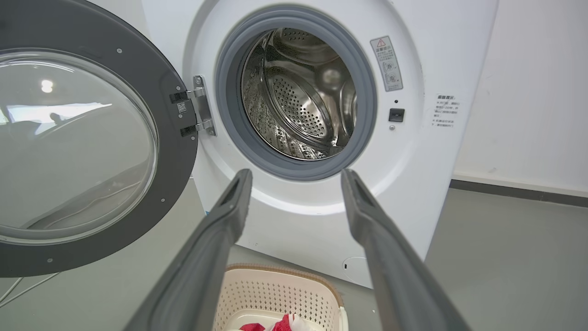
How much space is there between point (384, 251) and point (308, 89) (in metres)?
0.793

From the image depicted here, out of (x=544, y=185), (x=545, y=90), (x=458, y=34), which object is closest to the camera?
(x=458, y=34)

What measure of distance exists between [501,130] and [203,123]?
0.991 meters

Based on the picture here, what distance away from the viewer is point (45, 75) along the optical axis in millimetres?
314

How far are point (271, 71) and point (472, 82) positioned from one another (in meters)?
0.665

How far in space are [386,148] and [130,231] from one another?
1.737ft

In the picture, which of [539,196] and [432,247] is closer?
[432,247]

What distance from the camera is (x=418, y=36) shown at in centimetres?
30.1

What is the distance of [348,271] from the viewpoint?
583 mm

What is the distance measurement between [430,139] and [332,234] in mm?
303

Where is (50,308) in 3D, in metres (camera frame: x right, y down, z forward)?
(-0.699, 0.419, 0.614)

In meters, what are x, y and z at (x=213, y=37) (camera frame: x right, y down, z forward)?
(-0.155, -0.251, 0.447)

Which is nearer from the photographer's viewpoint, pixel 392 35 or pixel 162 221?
pixel 392 35

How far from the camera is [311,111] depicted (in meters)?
0.841

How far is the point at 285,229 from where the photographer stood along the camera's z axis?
601 mm

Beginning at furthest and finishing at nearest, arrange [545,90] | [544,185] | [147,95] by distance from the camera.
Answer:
[544,185] → [545,90] → [147,95]

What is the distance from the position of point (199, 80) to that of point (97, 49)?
184mm

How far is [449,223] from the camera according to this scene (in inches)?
31.10

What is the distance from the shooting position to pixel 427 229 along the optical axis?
43.3cm

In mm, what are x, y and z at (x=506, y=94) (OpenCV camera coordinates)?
(724, -235, 738)

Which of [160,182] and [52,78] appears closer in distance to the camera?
[52,78]

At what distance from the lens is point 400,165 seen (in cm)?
40.2

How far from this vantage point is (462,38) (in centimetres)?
28.4
